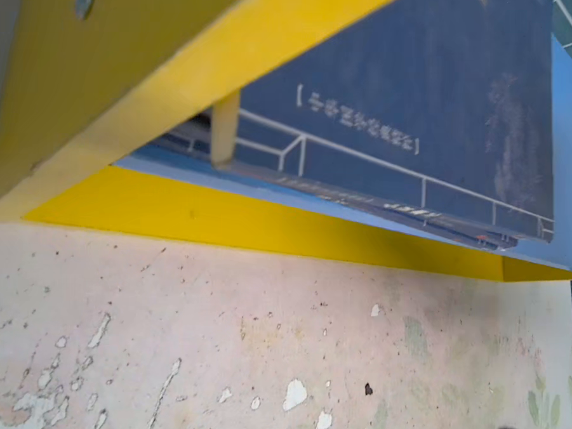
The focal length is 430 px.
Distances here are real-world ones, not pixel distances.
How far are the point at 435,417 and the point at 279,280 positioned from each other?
226 mm

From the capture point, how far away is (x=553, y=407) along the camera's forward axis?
0.580 metres

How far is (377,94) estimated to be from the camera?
117 mm

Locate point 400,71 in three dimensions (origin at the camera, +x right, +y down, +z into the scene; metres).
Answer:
(0.035, -0.040, 0.124)

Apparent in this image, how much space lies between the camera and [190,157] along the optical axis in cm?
12.5

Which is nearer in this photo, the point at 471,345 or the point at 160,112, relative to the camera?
the point at 160,112

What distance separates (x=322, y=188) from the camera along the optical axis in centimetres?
10.7

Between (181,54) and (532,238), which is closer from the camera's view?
(181,54)

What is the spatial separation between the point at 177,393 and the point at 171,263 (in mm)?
69

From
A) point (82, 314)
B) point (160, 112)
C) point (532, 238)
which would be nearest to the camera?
point (160, 112)

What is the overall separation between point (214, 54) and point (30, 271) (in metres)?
0.204

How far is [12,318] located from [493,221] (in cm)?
21.9

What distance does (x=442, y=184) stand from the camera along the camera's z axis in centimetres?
13.5

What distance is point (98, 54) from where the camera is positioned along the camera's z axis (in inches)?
4.16

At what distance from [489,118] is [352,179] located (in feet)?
0.274

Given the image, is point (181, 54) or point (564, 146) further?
point (564, 146)

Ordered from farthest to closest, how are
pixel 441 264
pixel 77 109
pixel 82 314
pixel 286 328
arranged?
pixel 441 264
pixel 286 328
pixel 82 314
pixel 77 109

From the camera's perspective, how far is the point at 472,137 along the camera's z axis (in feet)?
0.487

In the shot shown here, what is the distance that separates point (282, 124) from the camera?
0.319ft

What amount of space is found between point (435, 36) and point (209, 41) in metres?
0.099

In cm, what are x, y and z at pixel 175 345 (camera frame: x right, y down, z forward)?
(-5.9, 7.0, 27.1)

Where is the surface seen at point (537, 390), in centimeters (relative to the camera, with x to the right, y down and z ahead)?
(35.8, 23.8, 55.1)

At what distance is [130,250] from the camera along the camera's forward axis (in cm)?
26.3
